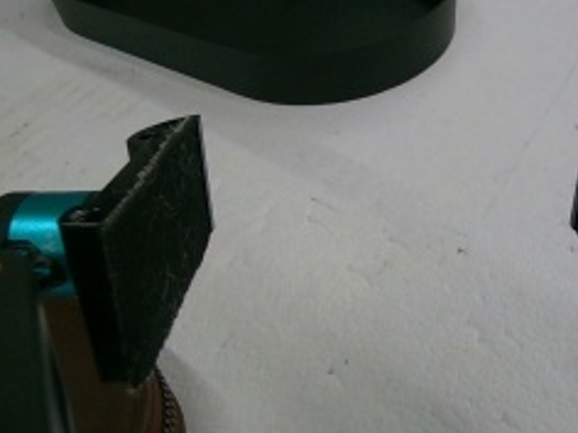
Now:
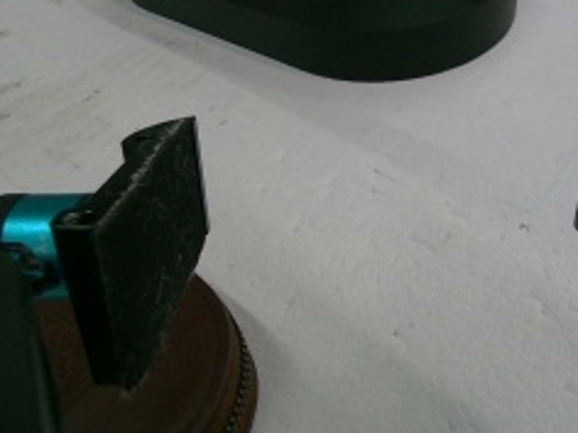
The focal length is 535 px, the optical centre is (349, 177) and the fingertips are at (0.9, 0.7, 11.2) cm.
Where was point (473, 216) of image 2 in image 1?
[411, 242]
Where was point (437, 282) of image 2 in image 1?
[372, 315]
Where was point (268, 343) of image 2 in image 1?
[198, 390]
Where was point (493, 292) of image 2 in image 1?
[430, 322]
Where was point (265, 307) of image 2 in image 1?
[196, 350]
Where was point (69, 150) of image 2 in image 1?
out of view
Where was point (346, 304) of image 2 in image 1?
[280, 343]
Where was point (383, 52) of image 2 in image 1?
[319, 75]
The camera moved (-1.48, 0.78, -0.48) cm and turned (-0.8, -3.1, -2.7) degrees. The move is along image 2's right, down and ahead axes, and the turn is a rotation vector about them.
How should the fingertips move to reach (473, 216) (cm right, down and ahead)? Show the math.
Same point in image 1: (411, 242)
Lens distortion: small
Corrected for the turn = (411, 242) rotated by (0.8, 3.1, 2.7) degrees = (437, 238)
Shift in x = 437 - 473 = -36 px
Pixels from centre = 437 - 349 = 88 px
Depth = (focal length * move right - pixels from centre * move ahead) / shift = (535 * (-1.48) - 88 * (-0.48)) / (-36) = (-791.8 - (-42.24)) / (-36) = -749.56 / (-36) = 20.8 cm
Right of the camera = (x - centre x) * depth / focal length = (473 - 349) * 20.8 / 535 = 4.8 cm
Down from the camera = (y - centre y) * depth / focal length = (216 - 177) * 20.8 / 535 = 1.5 cm
From the fingertips = (right, down, depth) - fingertips = (4.8, 1.5, 20.8) - (0.9, 0.7, 11.2) = (3.9, 0.8, 9.6) cm
If I closed now, would that point be between the fingertips? no
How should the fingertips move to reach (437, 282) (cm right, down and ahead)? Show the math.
Same point in image 1: (372, 315)
Lens distortion: small
Corrected for the turn = (372, 315) rotated by (0.8, 3.1, 2.7) degrees = (395, 309)
Shift in x = 395 - 437 = -42 px
Pixels from centre = 395 - 349 = 46 px
Depth = (focal length * move right - pixels from centre * move ahead) / shift = (535 * (-1.48) - 46 * (-0.48)) / (-42) = (-791.8 - (-22.08)) / (-42) = -769.72 / (-42) = 18.3 cm
Right of the camera = (x - centre x) * depth / focal length = (437 - 349) * 18.3 / 535 = 3.0 cm
Down from the camera = (y - centre y) * depth / focal length = (282 - 177) * 18.3 / 535 = 3.6 cm
From the fingertips = (right, down, depth) - fingertips = (3.0, 3.6, 18.3) - (0.9, 0.7, 11.2) = (2.1, 2.9, 7.1) cm
If I closed now, would that point be between the fingertips? no
